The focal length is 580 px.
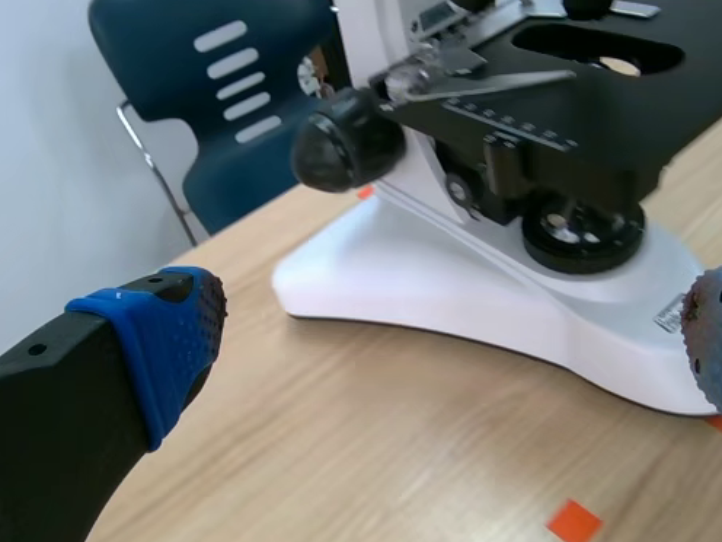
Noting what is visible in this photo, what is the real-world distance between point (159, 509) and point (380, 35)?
11.49 inches

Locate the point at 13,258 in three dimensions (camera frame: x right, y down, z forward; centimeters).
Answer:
(-61.8, -2.1, 106.7)

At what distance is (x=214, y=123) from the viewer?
1.253m

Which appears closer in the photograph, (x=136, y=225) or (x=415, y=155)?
(x=415, y=155)

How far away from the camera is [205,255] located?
51.3cm

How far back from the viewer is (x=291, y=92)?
1.328 m

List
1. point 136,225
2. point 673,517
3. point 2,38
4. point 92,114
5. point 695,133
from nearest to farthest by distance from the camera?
point 695,133 < point 673,517 < point 2,38 < point 92,114 < point 136,225

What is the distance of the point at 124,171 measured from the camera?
117.5cm

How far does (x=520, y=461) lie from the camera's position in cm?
29.7

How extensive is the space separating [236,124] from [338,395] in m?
1.038

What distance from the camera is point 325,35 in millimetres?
1271

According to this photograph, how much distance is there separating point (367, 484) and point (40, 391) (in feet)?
0.866

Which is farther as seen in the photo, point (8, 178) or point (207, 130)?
point (207, 130)

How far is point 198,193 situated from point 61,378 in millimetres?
1199

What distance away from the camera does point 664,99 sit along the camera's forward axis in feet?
0.642

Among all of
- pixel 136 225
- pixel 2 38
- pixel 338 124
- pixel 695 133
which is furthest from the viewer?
pixel 136 225

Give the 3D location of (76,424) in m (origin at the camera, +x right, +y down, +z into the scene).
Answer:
(-0.038, 0.021, 0.079)

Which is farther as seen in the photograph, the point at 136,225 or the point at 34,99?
the point at 136,225

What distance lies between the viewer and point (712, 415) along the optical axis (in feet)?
0.935

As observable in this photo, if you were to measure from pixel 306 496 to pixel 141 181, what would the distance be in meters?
1.026

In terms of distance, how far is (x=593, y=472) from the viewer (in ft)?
0.925

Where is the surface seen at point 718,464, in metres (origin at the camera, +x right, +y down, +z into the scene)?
(0.178, 0.096, 0.267)

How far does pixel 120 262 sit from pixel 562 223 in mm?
1096
